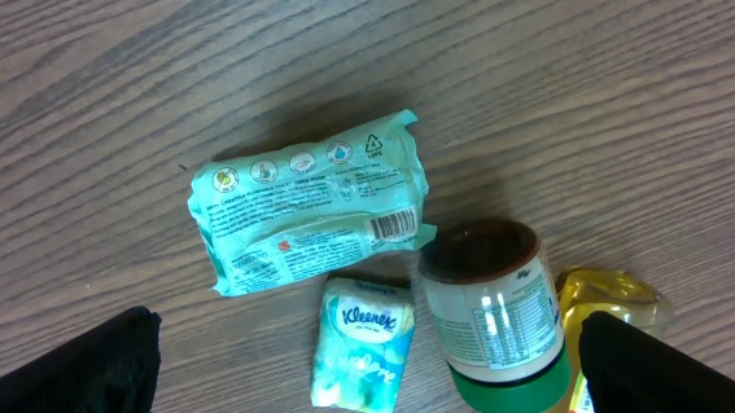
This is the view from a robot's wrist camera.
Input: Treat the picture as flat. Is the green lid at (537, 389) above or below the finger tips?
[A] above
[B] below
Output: B
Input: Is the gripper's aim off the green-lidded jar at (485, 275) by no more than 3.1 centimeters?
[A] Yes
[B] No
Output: B
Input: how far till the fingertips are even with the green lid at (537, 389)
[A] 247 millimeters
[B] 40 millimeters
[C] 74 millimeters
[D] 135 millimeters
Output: C
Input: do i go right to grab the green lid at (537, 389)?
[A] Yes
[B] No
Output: A
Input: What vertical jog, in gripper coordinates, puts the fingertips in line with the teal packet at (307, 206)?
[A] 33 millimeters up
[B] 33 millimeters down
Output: B
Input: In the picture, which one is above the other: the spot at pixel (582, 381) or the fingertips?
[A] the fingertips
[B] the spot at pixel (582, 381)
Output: A
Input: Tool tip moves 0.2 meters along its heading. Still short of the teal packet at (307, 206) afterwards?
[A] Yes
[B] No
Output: B
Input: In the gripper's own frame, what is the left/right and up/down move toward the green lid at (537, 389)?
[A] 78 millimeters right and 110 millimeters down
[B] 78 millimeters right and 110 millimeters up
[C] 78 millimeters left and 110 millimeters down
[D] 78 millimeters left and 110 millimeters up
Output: A
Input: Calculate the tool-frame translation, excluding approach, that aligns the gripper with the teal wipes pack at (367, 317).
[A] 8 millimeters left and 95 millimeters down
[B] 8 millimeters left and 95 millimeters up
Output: A
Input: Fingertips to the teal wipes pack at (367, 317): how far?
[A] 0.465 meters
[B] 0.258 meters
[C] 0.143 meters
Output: C
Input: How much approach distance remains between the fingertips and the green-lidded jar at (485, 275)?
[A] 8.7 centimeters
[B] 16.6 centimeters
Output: A
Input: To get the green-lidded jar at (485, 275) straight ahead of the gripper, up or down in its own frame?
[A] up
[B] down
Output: B
